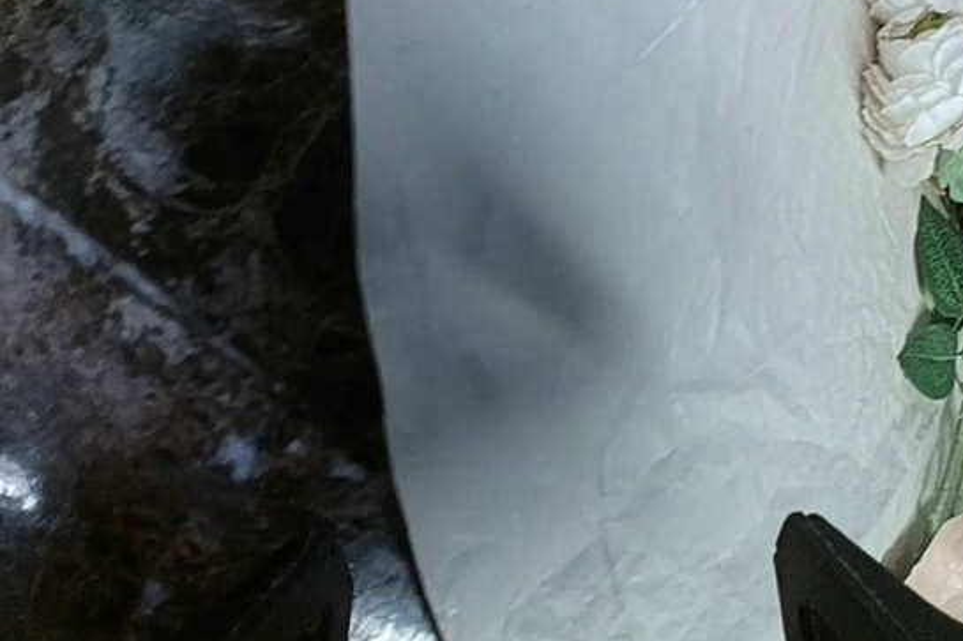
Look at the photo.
<question>To protect a centred gripper from the paper @ (638, 265), on which side should a bumper pad go, right or left?</question>
<answer>right</answer>
<question>To get closer to the flower @ (932, 89), which way should the gripper slide sideways in the camera's view, left or right?</question>
<answer>right</answer>
<question>Which direction, right or left, do you sweep the flower @ (932, 89) to get it farther from the gripper, as the camera sees it?</question>
<answer>right</answer>
